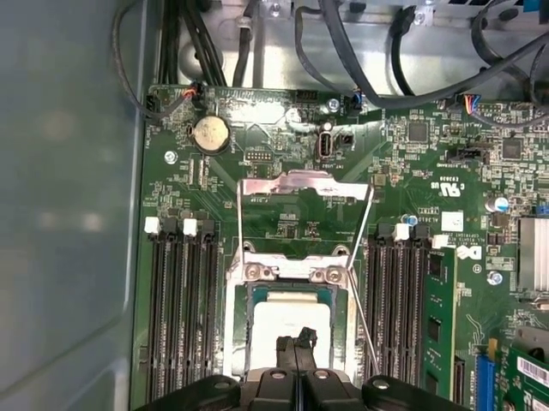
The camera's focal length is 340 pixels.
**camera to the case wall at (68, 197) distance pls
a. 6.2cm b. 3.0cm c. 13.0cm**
c

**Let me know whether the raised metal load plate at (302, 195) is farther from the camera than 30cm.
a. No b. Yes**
a

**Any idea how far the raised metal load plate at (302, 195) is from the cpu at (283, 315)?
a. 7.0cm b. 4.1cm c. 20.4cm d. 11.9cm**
a

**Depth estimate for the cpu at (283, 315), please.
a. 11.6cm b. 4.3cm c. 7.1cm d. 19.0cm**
d

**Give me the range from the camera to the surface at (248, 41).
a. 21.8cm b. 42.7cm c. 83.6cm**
a

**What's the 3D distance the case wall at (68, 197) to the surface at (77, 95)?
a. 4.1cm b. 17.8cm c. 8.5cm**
a

